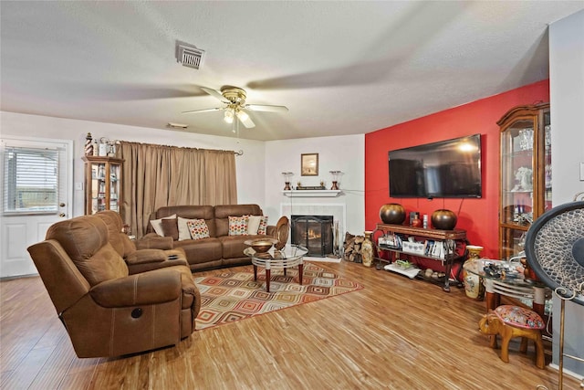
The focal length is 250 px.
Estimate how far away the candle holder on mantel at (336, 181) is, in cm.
507.0
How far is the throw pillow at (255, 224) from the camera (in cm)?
478.1
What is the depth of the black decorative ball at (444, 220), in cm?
331.1
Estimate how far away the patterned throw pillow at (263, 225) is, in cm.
482.0
